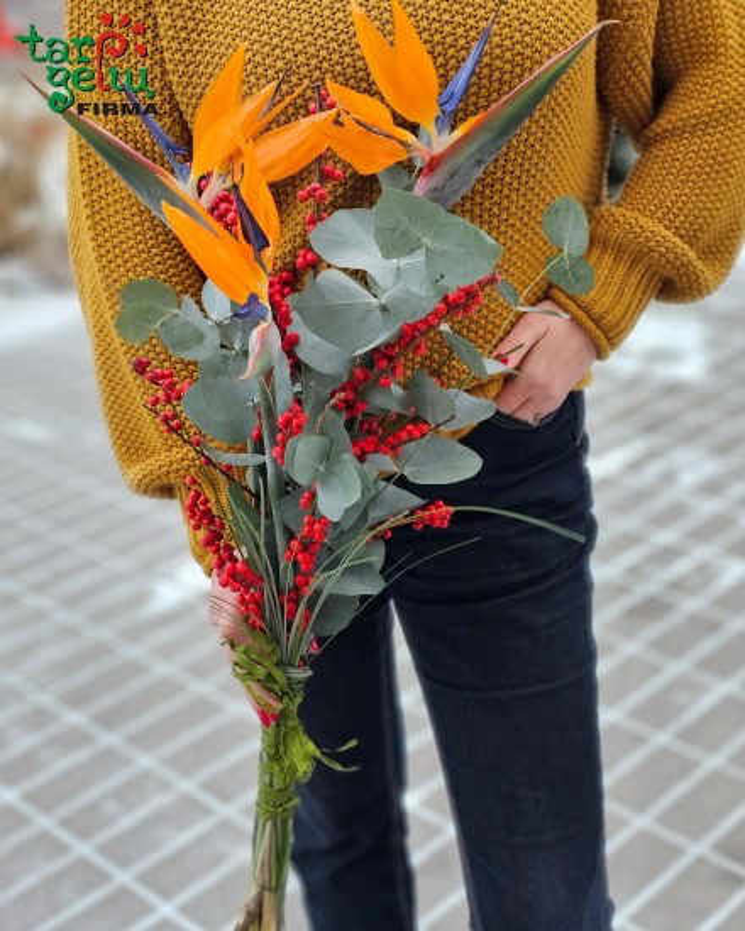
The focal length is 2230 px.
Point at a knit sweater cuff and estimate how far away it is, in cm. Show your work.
Pixel: (615, 276)
Endpoints: (598, 356), (634, 214)
Apparent span = √((634 − 598)² + (356 − 214)²) = 146 px
True span ≈ 13.9 cm
Depth = focal length × true span ÷ apparent span = 2230 × 13.9 ÷ 146 = 212.3 cm
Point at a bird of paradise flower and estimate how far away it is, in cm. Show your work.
Pixel: (220, 170)
Endpoints: (200, 102), (271, 363)
Apparent span = √((271 − 200)² + (363 − 102)²) = 270 px
True span ≈ 20.7 cm
Depth = focal length × true span ÷ apparent span = 2230 × 20.7 ÷ 270 = 171.0 cm
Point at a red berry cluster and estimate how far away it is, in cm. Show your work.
Pixel: (408, 344)
Endpoints: (336, 407), (496, 275)
Apparent span = √((496 − 336)² + (407 − 275)²) = 207 px
True span ≈ 16.4 cm
Depth = focal length × true span ÷ apparent span = 2230 × 16.4 ÷ 207 = 176.7 cm
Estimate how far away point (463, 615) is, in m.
2.125
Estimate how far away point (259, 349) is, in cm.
164.0
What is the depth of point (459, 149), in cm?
172.6
